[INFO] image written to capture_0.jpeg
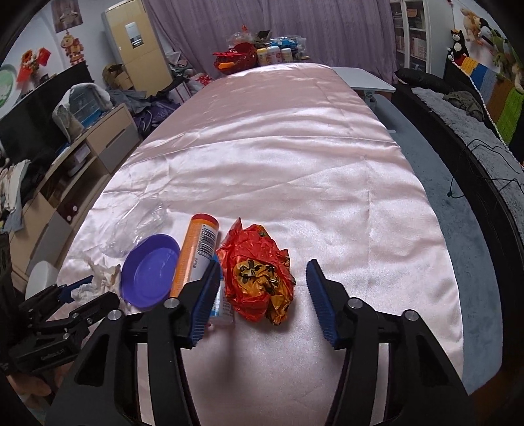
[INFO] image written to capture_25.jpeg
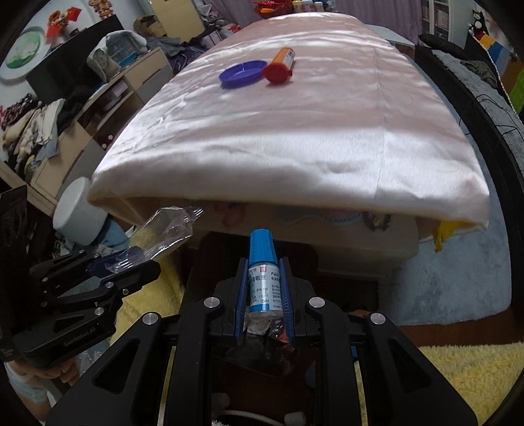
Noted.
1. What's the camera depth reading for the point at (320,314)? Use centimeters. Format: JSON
{"answer_cm": 6.8}
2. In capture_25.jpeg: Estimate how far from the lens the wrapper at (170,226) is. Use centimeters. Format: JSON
{"answer_cm": 16.8}
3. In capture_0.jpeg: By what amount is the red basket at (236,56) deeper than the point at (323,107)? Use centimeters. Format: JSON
{"answer_cm": 39.5}
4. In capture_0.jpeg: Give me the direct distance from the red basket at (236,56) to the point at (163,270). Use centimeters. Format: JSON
{"answer_cm": 94.8}
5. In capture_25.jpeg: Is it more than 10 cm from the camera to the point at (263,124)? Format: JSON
{"answer": true}
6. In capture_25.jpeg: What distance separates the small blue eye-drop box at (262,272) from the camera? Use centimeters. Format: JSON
{"answer_cm": 10.5}
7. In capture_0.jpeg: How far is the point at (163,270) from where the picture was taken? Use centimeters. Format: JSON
{"answer_cm": 17.4}
